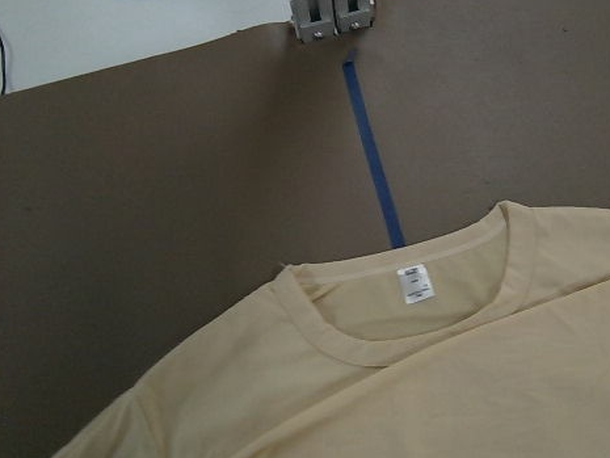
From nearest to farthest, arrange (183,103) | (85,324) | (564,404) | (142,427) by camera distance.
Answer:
1. (564,404)
2. (142,427)
3. (85,324)
4. (183,103)

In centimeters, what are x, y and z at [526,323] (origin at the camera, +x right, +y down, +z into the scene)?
(15.4, 6.6, 41.6)

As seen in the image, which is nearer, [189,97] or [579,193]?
[579,193]

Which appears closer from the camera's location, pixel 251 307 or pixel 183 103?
pixel 251 307

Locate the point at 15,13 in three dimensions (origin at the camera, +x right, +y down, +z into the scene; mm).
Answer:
(-334, -249, 709)

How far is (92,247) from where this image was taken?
0.482 meters

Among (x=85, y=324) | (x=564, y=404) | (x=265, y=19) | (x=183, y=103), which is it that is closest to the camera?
(x=564, y=404)

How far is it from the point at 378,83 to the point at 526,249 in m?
0.181

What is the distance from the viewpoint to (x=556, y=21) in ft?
1.616

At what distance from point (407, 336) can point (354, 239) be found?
81mm

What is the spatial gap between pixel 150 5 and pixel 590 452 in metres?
0.615

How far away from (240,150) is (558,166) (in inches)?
9.82

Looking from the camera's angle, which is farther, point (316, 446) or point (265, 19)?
point (265, 19)

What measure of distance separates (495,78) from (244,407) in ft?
1.049

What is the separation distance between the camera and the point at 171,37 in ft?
2.202

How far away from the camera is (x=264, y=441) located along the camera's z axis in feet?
1.356

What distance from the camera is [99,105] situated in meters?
0.525

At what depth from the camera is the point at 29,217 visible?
1.635ft

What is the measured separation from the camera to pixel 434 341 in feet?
1.385

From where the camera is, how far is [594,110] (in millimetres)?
462

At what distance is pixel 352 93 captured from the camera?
49.6 cm

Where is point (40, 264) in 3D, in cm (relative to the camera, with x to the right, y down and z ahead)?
(-20.3, 2.7, 48.3)

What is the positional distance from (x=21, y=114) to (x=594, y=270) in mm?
480
